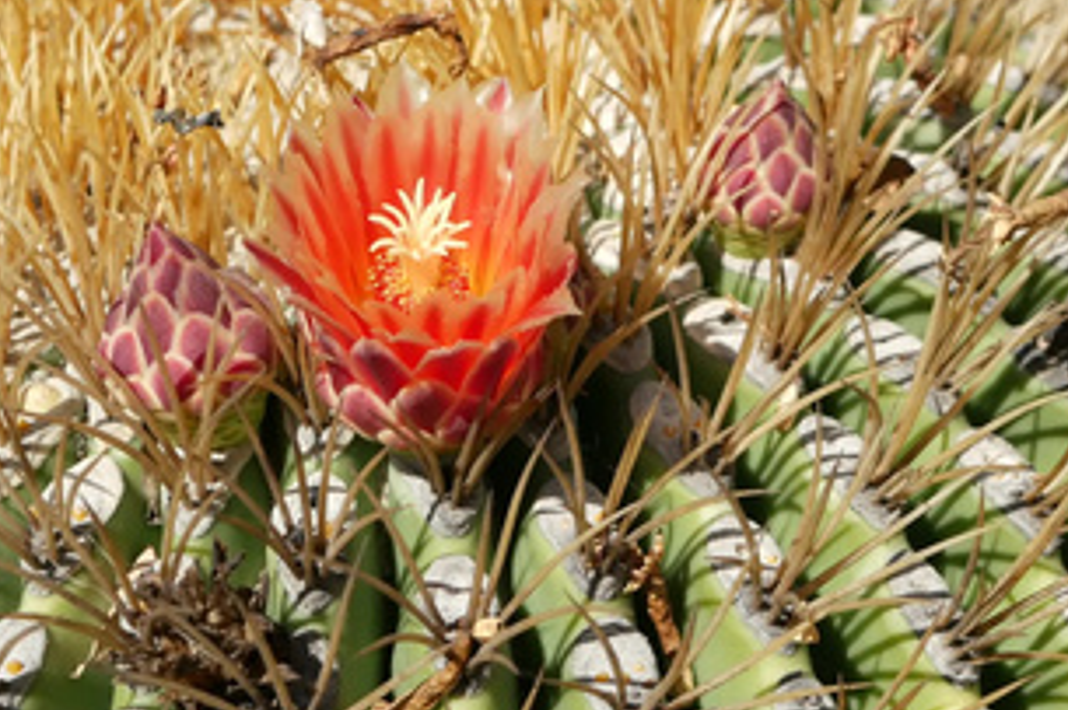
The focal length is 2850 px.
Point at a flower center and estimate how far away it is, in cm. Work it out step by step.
Pixel: (418, 250)
Edge pixels: (407, 306), (421, 183)
Span in pixels = sqrt((421 - 407)^2 + (306 - 183)^2) = 124 px
True span ≈ 2.0 cm
Depth = focal length * true span / span in pixels = 2850 * 2.0 / 124 = 46.0 cm
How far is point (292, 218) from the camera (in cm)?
45.8
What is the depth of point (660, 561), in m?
0.467
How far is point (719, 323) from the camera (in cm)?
49.5
